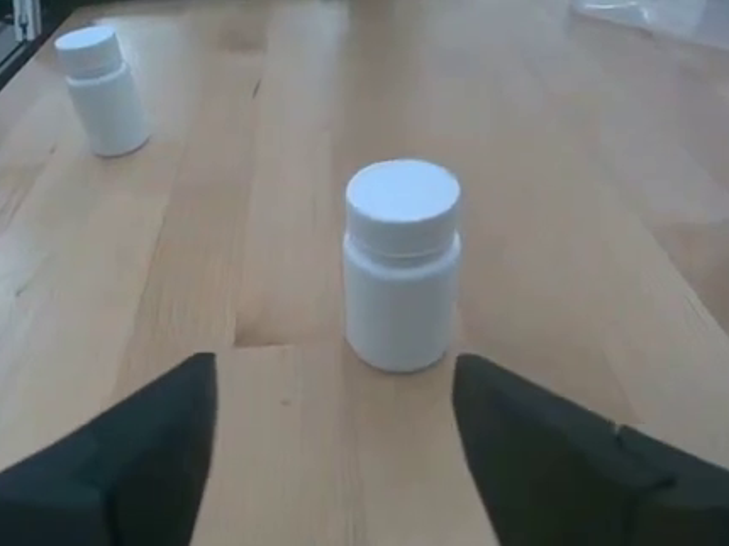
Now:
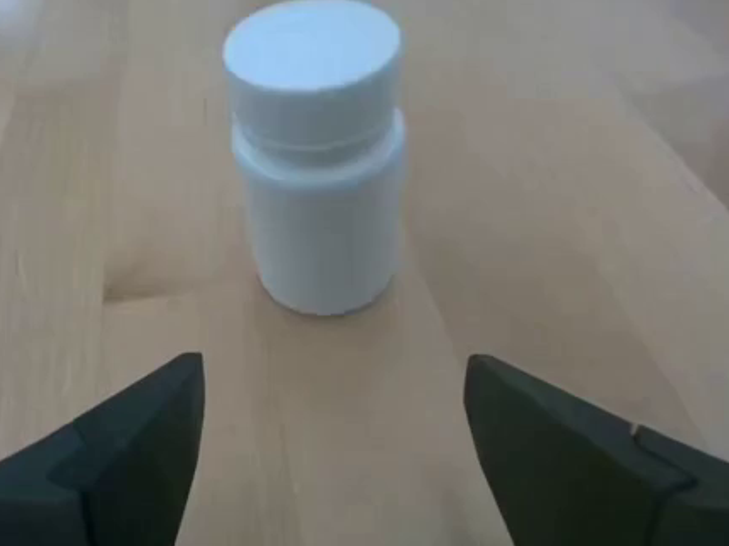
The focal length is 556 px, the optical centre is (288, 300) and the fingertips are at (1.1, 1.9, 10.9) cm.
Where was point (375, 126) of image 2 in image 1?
[439, 246]
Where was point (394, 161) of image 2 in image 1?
[451, 268]
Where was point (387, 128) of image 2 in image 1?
[447, 247]
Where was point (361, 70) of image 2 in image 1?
[433, 212]
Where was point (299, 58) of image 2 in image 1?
[395, 200]
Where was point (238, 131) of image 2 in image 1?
[348, 238]
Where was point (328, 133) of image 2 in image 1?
[408, 247]
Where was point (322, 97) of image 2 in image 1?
[408, 226]
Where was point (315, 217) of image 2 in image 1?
[395, 300]
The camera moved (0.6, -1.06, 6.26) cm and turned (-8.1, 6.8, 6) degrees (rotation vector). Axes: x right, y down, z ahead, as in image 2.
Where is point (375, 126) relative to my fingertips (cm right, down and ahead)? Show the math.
Same point in image 1: (439, 246)
Lens distortion: small
With the camera's turn undone = (439, 246) rotated by (8.1, -6.8, -6) degrees = (362, 155)
Disparity in y = 155 - 126 = 29 px
Pixels from centre = 155 - 300 = -145 px
Depth = (focal length * move down - pixels from centre * move ahead) / disparity = (556 * (-1.06) - (-145) * 6.26) / 29 = (-589.36 - (-907.7)) / 29 = 318.34 / 29 = 11.0 cm
Right of the camera = (x - centre x) * depth / focal length = (375 - 288) * 11.0 / 556 = 1.7 cm
Down from the camera = (y - centre y) * depth / focal length = (126 - 300) * 11.0 / 556 = -3.4 cm
From the fingertips = (right, down, depth) - fingertips = (1.7, -3.4, 11.0) - (1.1, 1.9, 10.9) = (0.6, -5.3, 0.1) cm
Would closing now pinch that exact spot? no
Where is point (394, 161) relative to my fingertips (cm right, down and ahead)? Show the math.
Same point in image 1: (451, 268)
Lens distortion: small
With the camera's turn undone = (451, 268) rotated by (8.1, -6.8, -6) degrees = (376, 176)
Disparity in x = 376 - 394 = -18 px
Pixels from centre = 376 - 288 = 88 px
Depth = (focal length * move right - pixels from centre * move ahead) / disparity = (556 * 0.6 - 88 * 6.26) / (-18) = (333.6 - 550.88) / (-18) = -217.28 / (-18) = 12.1 cm
Right of the camera = (x - centre x) * depth / focal length = (394 - 288) * 12.1 / 556 = 2.3 cm
Down from the camera = (y - centre y) * depth / focal length = (161 - 300) * 12.1 / 556 = -3.0 cm
From the fingertips = (right, down, depth) - fingertips = (2.3, -3.0, 12.1) - (1.1, 1.9, 10.9) = (1.2, -4.9, 1.2) cm
Would closing now pinch that exact spot? no
